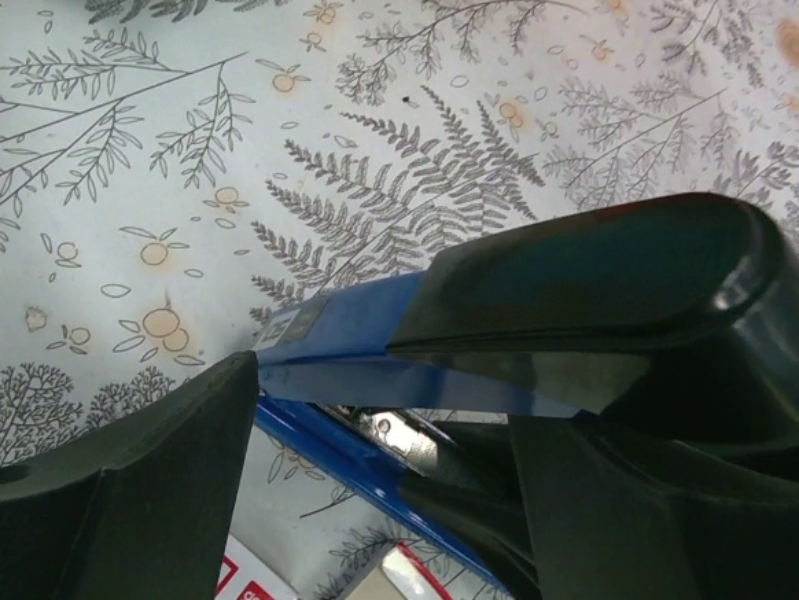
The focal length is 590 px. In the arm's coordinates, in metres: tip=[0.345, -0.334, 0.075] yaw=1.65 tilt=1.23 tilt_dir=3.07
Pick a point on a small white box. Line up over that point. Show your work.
Small white box: at (245, 578)
Spot straight below the gripper: (382, 364)
Offset right in the picture ≈ -0.021 m
Offset up in the picture ≈ -0.054 m
Picture right, in the arm's axes = (cos(yaw), sin(yaw)) = (cos(1.65), sin(1.65)) = (-0.079, 0.997)
Picture up, in the arm's axes = (-sin(yaw), cos(yaw)) = (-0.997, -0.079)
Move = offset right × picture right + offset up × picture up = -0.021 × (-0.079, 0.997) + (-0.054) × (-0.997, -0.079) = (0.055, -0.017) m
Goal = tip + move = (0.345, -0.334) + (0.055, -0.017) = (0.400, -0.351) m
Distance to move = √(0.055² + (-0.017)²) = 0.058 m
Lined up already (within 0.02 m)? 0.058 ≥ 0.02, so no
